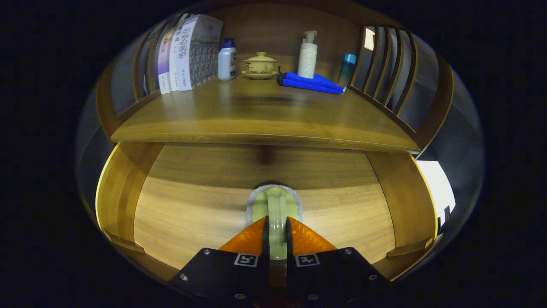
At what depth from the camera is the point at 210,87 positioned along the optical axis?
21.9 cm

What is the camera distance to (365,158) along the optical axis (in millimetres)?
276

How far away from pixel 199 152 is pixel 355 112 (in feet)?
0.95

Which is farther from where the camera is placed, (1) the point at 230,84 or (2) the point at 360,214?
(1) the point at 230,84

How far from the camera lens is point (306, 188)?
213mm

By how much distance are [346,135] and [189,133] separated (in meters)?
0.16

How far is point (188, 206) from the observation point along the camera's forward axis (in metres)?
0.17

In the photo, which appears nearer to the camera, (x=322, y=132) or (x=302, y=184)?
(x=322, y=132)

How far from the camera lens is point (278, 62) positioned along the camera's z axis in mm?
317

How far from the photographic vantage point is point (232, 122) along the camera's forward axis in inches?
5.14

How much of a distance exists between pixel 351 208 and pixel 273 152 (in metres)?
0.18

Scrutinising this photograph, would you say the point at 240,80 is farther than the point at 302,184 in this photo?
Yes

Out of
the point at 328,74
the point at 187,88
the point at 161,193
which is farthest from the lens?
the point at 328,74

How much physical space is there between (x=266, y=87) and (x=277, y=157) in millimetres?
155

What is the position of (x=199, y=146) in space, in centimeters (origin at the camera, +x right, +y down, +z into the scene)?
(-15.2, -2.9, 24.5)

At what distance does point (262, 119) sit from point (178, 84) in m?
0.23

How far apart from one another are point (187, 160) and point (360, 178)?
33.0 centimetres

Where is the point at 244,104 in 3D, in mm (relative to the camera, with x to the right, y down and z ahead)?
(-42, -82, 165)

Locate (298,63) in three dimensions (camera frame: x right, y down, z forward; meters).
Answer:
(0.054, -0.280, 0.270)

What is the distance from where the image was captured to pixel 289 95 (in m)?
0.21

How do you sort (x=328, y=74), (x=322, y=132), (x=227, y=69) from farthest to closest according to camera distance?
(x=328, y=74) > (x=227, y=69) > (x=322, y=132)

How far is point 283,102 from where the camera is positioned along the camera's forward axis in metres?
0.18

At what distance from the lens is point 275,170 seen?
0.23 m
